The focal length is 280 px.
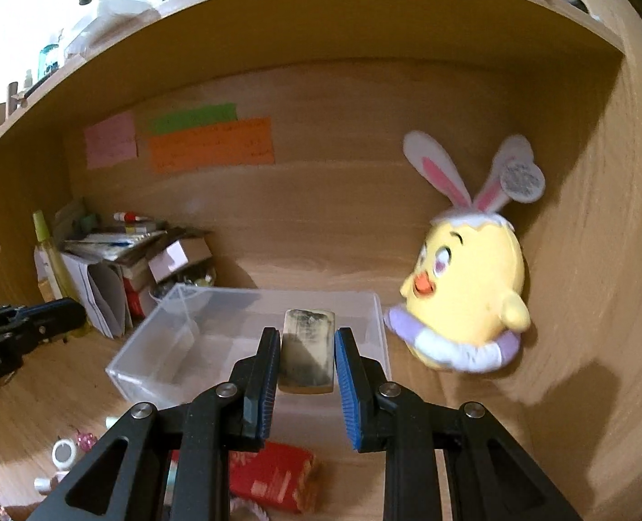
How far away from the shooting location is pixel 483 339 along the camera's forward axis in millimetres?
228

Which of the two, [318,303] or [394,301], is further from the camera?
[394,301]

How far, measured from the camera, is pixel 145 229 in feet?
1.205

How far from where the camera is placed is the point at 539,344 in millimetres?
218

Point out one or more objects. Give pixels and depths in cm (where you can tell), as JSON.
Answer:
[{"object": "clear plastic box", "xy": [182, 330]}, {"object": "flat pale rectangular block", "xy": [308, 353], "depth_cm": 11.7}, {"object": "red packet", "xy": [278, 479], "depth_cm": 16.3}]

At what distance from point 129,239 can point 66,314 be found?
9.06 inches

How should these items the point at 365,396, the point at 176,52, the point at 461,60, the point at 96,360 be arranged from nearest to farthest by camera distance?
the point at 365,396
the point at 176,52
the point at 461,60
the point at 96,360

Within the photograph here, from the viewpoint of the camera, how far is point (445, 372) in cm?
29.3

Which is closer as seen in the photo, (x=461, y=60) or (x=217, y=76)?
(x=461, y=60)

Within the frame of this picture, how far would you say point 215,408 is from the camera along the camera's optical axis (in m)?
0.067

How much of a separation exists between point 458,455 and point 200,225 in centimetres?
43.3

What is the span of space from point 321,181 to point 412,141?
12.9 cm

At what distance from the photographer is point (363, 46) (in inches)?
9.15

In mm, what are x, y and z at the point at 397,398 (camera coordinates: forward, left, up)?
(73, -23, -40)

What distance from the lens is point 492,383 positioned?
10.43 inches

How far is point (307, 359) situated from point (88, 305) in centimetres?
40.7

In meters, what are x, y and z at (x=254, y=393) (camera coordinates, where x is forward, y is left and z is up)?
(0.076, 0.020, -0.040)

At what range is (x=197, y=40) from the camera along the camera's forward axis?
0.180m
